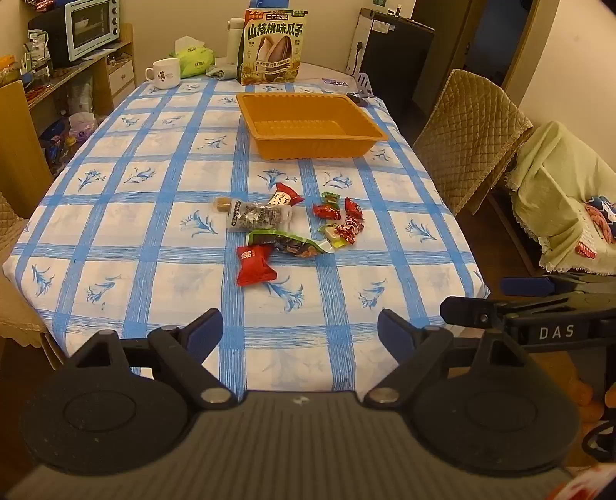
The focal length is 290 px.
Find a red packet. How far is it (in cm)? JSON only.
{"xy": [254, 265], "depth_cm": 33.8}
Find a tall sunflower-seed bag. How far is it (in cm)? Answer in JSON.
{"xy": [271, 46], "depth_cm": 68.8}
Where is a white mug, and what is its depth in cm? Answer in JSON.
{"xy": [165, 73], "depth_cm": 65.5}
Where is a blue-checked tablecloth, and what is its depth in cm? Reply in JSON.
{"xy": [153, 215], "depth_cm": 39.2}
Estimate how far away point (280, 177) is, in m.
0.488
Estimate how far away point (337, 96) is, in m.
0.631
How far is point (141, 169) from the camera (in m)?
0.456
